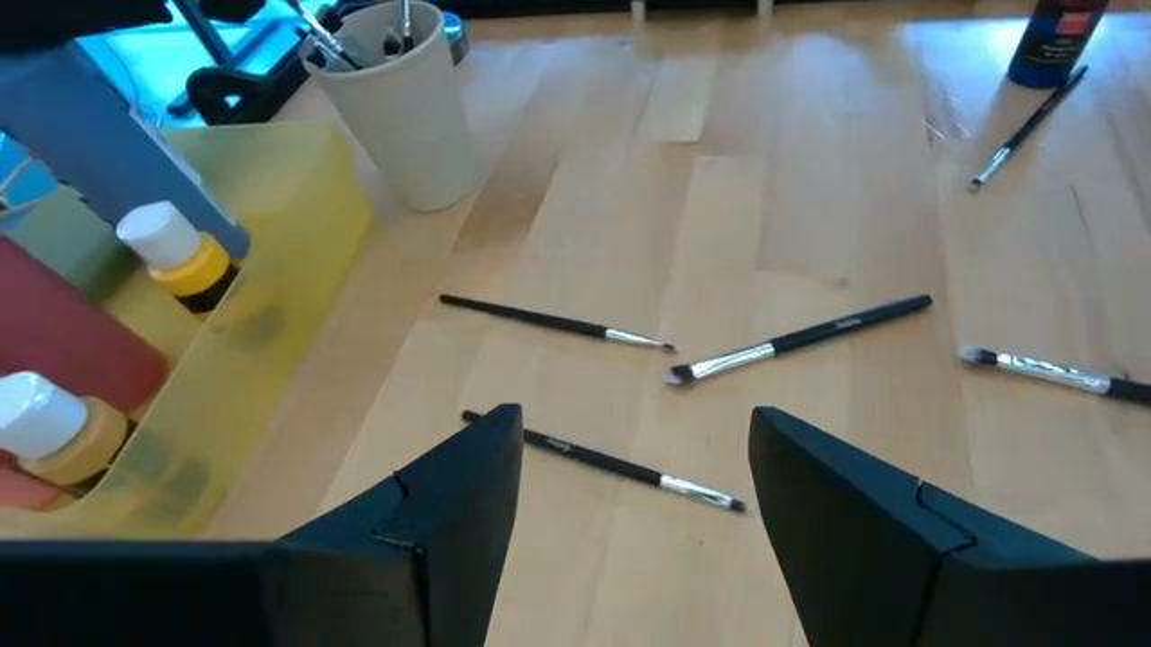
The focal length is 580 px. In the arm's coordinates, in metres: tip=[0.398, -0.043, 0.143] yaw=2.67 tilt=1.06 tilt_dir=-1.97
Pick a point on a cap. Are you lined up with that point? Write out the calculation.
Cap: pixel (42, 410)
Where the gripper would land, going straight down: (659, 627)
Gap right in the picture ≈ -0.220 m
Gap up in the picture ≈ 0.059 m
Picture right, in the arm's axes = (cos(yaw), sin(yaw)) = (cos(2.67), sin(2.67)) = (-0.891, 0.454)
Picture up, in the arm's axes = (-sin(yaw), cos(yaw)) = (-0.454, -0.891)
Move = gap right * picture right + gap up * picture up = -0.220 * (-0.891, 0.454) + 0.059 * (-0.454, -0.891) = (0.169, -0.152) m
Target = tip + move = (0.398, -0.043) + (0.169, -0.152) = (0.567, -0.195) m
Length of the move = sqrt(0.169^2 + (-0.152)^2) = 0.227 m
Lined up (within 0.02 m)? 0.227 >= 0.02, so no
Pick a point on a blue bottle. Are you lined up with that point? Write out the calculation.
Blue bottle: pixel (1065, 45)
Where the gripper would land, going straight down: (659, 627)
Gap right in the picture ≈ 0.271 m
Gap up in the picture ≈ 0.300 m
Picture right, in the arm's axes = (cos(yaw), sin(yaw)) = (cos(2.67), sin(2.67)) = (-0.891, 0.454)
Picture up, in the arm's axes = (-sin(yaw), cos(yaw)) = (-0.454, -0.891)
Move = gap right * picture right + gap up * picture up = 0.271 * (-0.891, 0.454) + 0.300 * (-0.454, -0.891) = (-0.378, -0.144) m
Target = tip + move = (0.398, -0.043) + (-0.378, -0.144) = (0.020, -0.187) m
Length of the move = sqrt((-0.378)^2 + (-0.144)^2) = 0.404 m
Lined up (within 0.02 m)? 0.404 >= 0.02, so no
